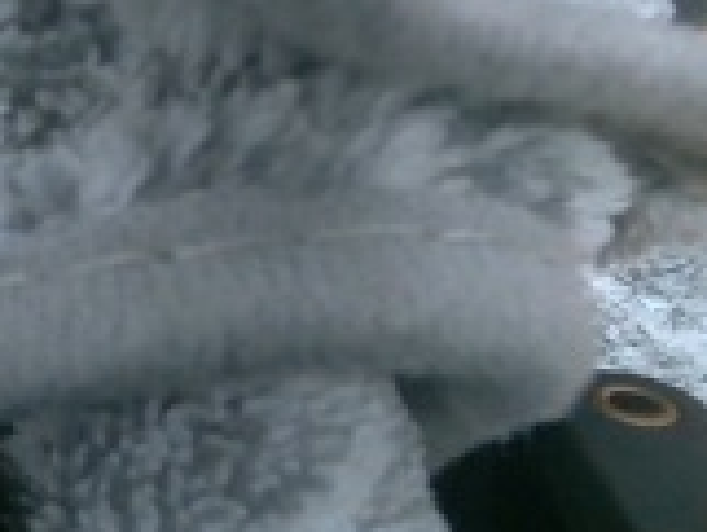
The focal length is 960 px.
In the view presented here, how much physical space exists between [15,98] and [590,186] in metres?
0.040

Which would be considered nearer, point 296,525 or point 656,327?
point 296,525

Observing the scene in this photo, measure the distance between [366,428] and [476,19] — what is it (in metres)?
0.028

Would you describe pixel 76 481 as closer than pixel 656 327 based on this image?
Yes

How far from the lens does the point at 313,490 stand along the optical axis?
6.4 centimetres

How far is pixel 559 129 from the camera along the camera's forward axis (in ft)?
0.228

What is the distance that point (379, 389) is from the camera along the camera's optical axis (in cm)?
6.7

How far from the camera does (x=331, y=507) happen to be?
6.4 cm

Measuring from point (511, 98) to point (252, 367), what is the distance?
0.025 metres

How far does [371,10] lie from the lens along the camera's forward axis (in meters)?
0.061

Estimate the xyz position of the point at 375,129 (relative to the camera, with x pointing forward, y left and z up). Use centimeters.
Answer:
(6.5, -0.1, 0.9)

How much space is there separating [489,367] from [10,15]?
1.57 inches

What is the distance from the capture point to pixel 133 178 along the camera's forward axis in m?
0.063

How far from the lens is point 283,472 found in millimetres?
64

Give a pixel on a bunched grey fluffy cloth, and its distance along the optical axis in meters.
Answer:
[147, 81], 0.062 meters

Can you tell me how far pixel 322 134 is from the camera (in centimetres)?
6.4

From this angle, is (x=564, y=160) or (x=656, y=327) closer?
(x=564, y=160)

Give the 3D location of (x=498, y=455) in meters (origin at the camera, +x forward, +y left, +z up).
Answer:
(0.082, -0.011, -0.015)
